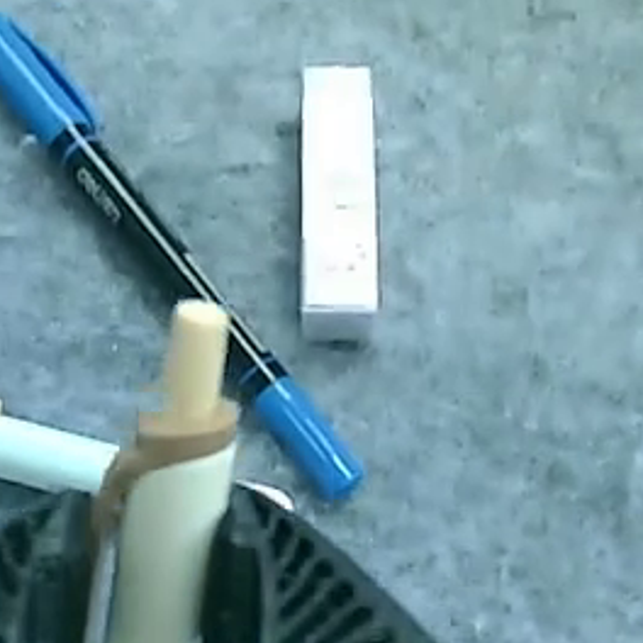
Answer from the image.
- How long is the white block eraser? I need it in cm. Return JSON.
- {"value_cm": 6.1}
- What width must the gripper clear to close on the white block eraser? I need it in cm. Return JSON.
- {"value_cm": 1.5}
- depth from camera for the white block eraser
I need it in cm. Return JSON.
- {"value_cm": 23.8}
